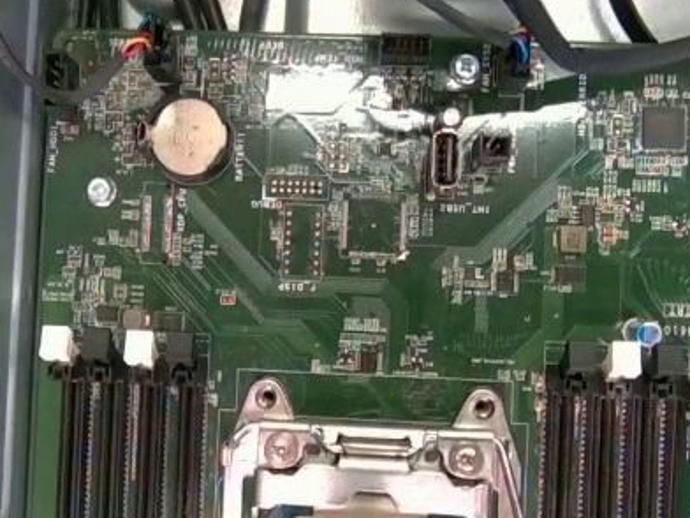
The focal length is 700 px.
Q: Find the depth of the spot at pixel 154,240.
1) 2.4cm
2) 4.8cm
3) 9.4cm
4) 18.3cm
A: 4
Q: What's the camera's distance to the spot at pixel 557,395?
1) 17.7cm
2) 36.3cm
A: 1
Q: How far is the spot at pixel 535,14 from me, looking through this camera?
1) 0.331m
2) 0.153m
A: 2
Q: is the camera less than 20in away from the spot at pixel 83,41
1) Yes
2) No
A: 1
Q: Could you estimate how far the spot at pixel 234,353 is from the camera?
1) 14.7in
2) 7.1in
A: 2
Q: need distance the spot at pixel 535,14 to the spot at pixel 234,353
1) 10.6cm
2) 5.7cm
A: 1
